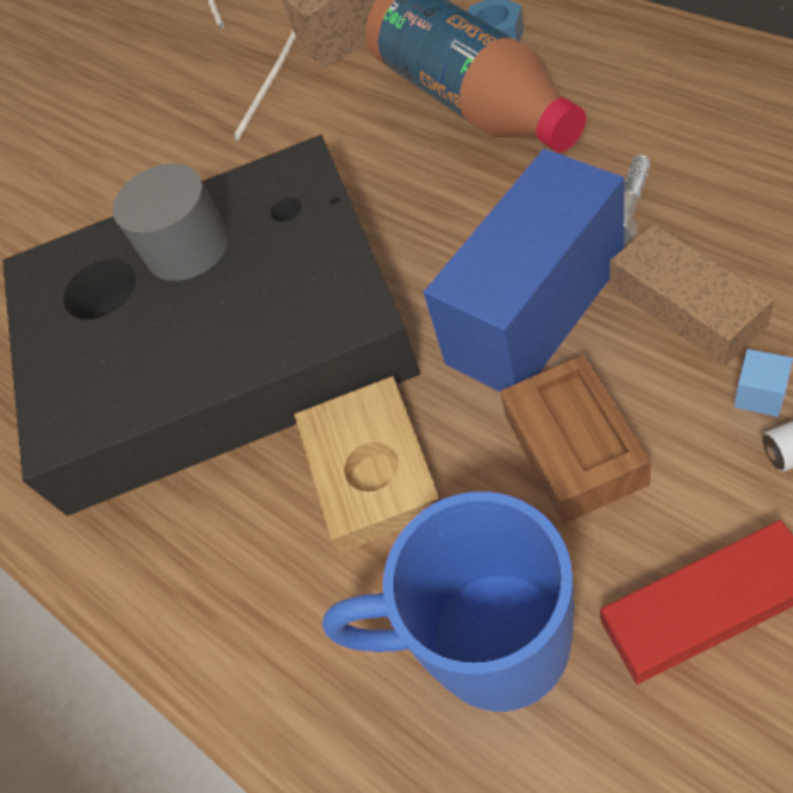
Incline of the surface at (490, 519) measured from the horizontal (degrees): 89
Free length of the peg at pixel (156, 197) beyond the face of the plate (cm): 4.2
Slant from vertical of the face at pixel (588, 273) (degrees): 0
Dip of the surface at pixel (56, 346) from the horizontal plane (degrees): 0
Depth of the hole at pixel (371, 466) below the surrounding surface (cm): 1.4
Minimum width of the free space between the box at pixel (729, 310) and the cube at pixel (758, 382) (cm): 0.9
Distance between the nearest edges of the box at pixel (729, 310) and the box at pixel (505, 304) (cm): 0.4
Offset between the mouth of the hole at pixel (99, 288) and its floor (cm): 3.1
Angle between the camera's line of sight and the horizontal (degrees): 55
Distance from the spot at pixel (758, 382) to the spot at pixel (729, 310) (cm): 4.4
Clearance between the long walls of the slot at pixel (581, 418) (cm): 2.4
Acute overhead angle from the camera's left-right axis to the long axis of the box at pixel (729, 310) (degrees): 51
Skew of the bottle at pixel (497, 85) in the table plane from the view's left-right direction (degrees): 52
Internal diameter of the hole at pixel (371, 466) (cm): 2.9
